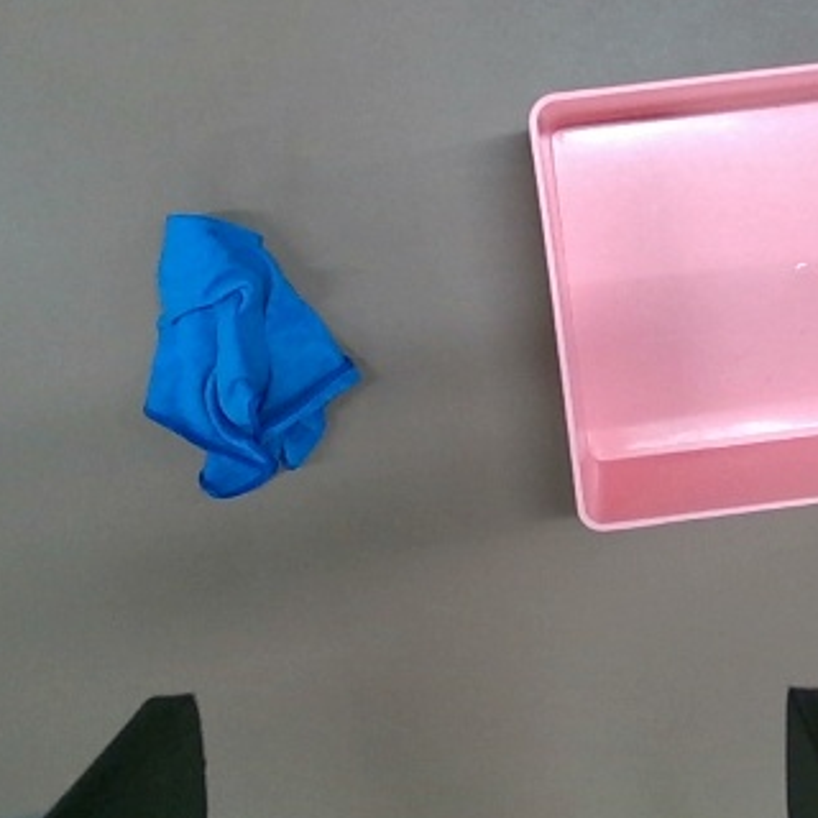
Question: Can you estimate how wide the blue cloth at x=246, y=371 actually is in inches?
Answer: 4.4

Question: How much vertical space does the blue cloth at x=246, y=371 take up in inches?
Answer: 2.4

